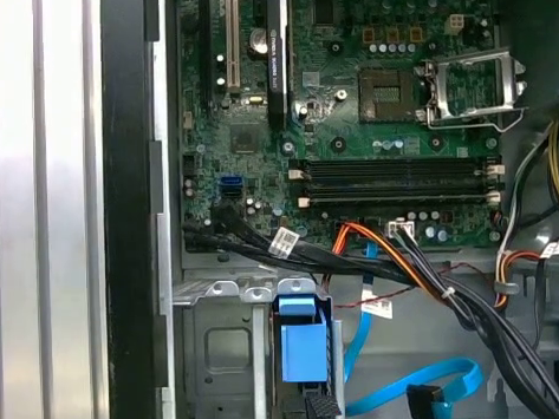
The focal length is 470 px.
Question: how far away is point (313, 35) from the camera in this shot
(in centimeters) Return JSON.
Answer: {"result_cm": 36.8}

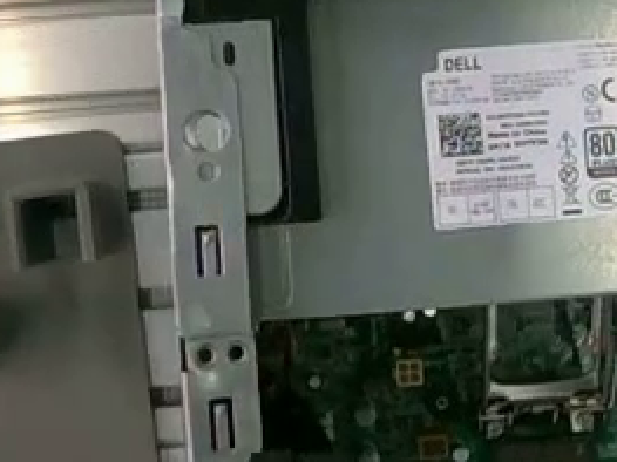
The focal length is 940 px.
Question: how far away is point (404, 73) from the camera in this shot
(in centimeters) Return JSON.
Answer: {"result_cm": 22.1}

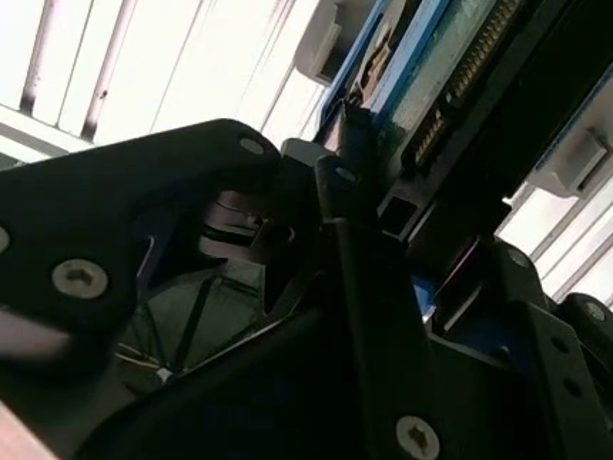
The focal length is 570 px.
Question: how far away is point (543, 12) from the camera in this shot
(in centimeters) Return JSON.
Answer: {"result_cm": 9.4}

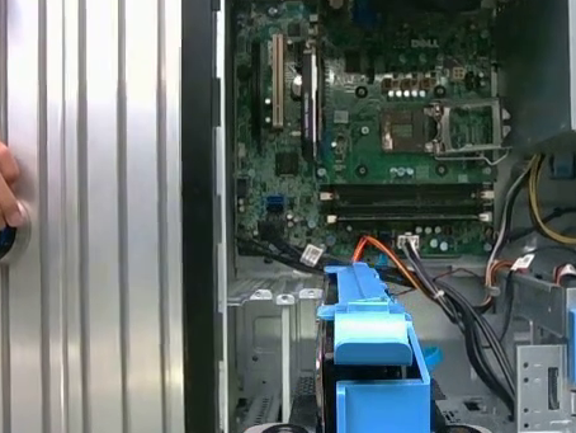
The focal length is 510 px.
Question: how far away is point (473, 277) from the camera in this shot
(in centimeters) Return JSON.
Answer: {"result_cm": 46.9}

